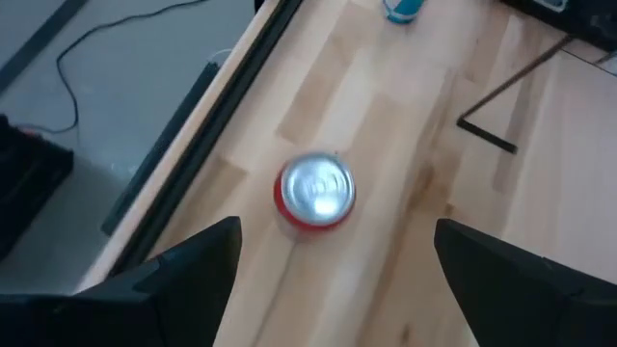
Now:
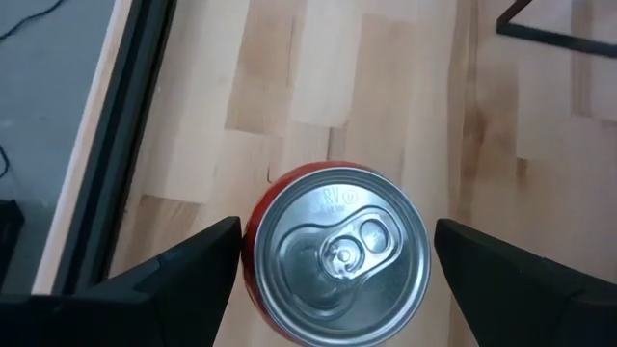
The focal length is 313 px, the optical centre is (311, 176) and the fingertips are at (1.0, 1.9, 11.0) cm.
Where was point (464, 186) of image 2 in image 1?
[407, 212]
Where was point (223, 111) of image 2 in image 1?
[276, 124]
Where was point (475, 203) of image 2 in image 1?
[412, 225]
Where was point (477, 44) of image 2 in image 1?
[442, 128]
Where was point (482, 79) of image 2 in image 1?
[439, 149]
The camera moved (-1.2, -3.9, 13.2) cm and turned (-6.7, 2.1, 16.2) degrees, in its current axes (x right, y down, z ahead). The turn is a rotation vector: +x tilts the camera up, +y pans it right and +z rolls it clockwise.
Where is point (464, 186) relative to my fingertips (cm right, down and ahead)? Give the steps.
Same point in image 1: (407, 212)
Lens distortion: small
With the camera's turn undone = (407, 212) rotated by (6.7, -2.1, -16.2) degrees = (396, 149)
Parallax in x = 396 − 464 = -68 px
Pixels from centre = 396 − 311 = 85 px
Depth = (focal length × move right − pixels from centre × move ahead) ÷ parallax = (313 × (-1.2) − 85 × 13.2) ÷ (-68) = (-375.6 − 1122) ÷ (-68) = -1497.6 ÷ (-68) = 22.0 cm
Right of the camera = (x − centre x) × depth ÷ focal length = (464 − 311) × 22.0 ÷ 313 = 10.8 cm
Down from the camera = (y − centre y) × depth ÷ focal length = (186 − 176) × 22.0 ÷ 313 = 0.7 cm
From the fingertips = (right, down, depth) − fingertips = (10.8, 0.7, 22.0) − (1.0, 1.9, 11.0) = (9.8, -1.2, 11.0) cm
Between the fingers? no
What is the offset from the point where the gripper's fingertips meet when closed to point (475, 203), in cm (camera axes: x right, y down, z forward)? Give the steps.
Same point in image 1: (412, 225)
Lens distortion: small
With the camera's turn undone = (412, 225) rotated by (6.7, -2.1, -16.2) degrees = (403, 160)
Parallax in x = 403 − 475 = -72 px
Pixels from centre = 403 − 311 = 92 px
Depth = (focal length × move right − pixels from centre × move ahead) ÷ parallax = (313 × (-1.2) − 92 × 13.2) ÷ (-72) = (-375.6 − 1214.4) ÷ (-72) = -1590 ÷ (-72) = 22.1 cm
Right of the camera ≈ 11.7 cm
Down from the camera ≈ 2.0 cm
From the fingertips = (right, down, depth) − fingertips = (11.7, 2.0, 22.1) − (1.0, 1.9, 11.0) = (10.7, 0.1, 11.1) cm
Between the fingers? no
